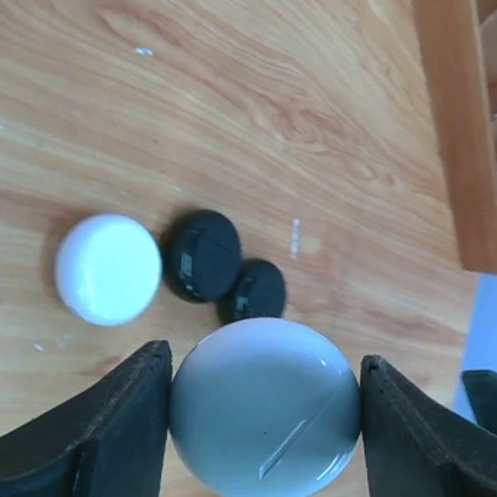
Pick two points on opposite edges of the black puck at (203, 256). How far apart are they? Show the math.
Physical size ≈ 4.6 cm
Edges: (203, 211), (203, 301)
Size in the image = 301 - 211 = 90 px
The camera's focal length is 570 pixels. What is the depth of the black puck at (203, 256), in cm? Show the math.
Distance from the camera = focal length · physical size / size in the image = 570 · 4.6 / 90 = 29.1 cm
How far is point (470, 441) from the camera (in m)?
0.088
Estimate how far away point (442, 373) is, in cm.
62.5
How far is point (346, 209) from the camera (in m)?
0.417
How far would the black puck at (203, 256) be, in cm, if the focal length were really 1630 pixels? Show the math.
Distance from the camera = focal length · physical size / size in the image = 1630 · 4.6 / 90 = 83.3 cm
